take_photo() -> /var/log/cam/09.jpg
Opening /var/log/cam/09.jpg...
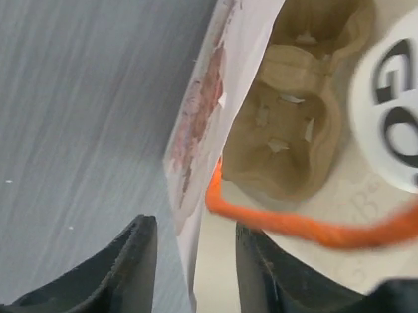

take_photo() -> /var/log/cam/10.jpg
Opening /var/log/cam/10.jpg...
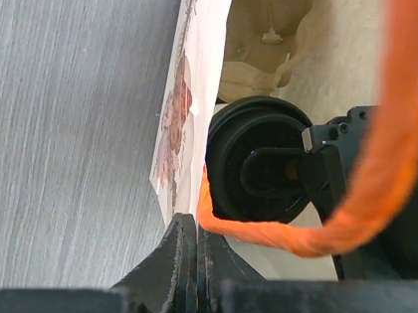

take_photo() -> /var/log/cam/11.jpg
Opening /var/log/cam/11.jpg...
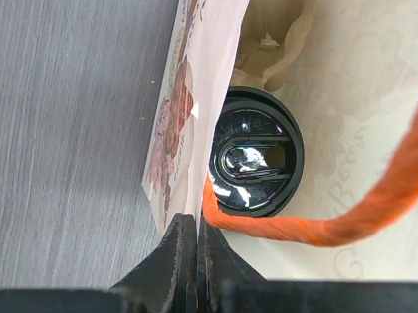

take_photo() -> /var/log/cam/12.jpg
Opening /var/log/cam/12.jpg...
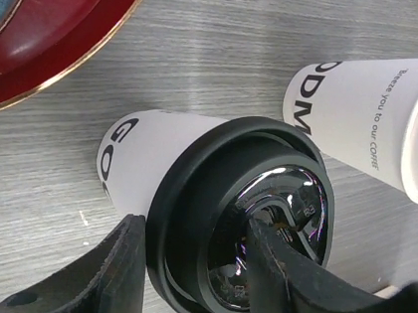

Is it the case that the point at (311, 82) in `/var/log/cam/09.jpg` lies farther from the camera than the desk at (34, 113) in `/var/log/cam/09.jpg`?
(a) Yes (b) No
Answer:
(b) No
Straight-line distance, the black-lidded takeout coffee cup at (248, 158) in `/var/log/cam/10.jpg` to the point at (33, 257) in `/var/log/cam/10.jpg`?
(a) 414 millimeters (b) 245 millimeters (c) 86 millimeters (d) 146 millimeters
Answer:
(b) 245 millimeters
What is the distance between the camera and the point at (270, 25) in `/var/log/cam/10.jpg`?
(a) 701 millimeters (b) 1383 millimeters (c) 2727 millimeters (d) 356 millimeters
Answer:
(d) 356 millimeters
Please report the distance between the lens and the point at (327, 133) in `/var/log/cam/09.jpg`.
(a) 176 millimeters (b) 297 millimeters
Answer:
(b) 297 millimeters
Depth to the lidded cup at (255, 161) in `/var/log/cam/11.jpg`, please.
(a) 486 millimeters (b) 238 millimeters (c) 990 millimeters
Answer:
(b) 238 millimeters
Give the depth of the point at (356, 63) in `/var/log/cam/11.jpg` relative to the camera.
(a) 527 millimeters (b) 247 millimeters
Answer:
(b) 247 millimeters
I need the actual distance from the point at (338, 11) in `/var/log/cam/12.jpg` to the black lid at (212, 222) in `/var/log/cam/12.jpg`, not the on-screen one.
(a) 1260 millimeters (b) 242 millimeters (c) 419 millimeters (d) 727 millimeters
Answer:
(b) 242 millimeters
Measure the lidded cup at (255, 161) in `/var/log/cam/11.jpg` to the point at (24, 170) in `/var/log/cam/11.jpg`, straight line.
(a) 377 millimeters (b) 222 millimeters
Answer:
(b) 222 millimeters
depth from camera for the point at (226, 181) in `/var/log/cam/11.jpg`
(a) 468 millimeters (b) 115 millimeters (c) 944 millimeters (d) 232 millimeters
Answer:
(d) 232 millimeters
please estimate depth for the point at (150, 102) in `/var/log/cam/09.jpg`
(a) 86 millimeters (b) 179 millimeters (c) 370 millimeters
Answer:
(c) 370 millimeters
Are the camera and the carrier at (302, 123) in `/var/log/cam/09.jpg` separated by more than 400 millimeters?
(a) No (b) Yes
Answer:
(a) No
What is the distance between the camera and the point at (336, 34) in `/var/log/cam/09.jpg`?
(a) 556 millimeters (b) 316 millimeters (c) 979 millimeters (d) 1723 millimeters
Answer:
(b) 316 millimeters
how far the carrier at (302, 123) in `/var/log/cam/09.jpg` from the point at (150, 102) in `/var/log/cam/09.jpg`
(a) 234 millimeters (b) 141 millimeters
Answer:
(b) 141 millimeters
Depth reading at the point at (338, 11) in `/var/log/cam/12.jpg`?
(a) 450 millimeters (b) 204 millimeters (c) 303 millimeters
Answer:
(c) 303 millimeters
